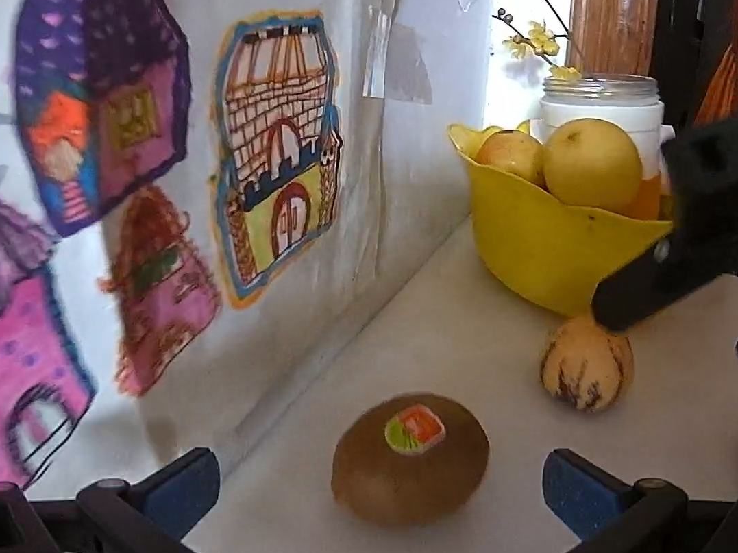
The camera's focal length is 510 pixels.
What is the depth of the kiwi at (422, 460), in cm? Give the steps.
True size ≈ 6.0 cm
Edges: (333, 460), (488, 460)
Size in pixels = 488 - 333 = 155 px
Distance = focal length × true size / size in pixels = 510 × 6.0 / 155 = 19.7 cm
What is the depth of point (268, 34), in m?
0.152
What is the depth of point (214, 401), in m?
0.179
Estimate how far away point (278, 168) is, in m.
0.182
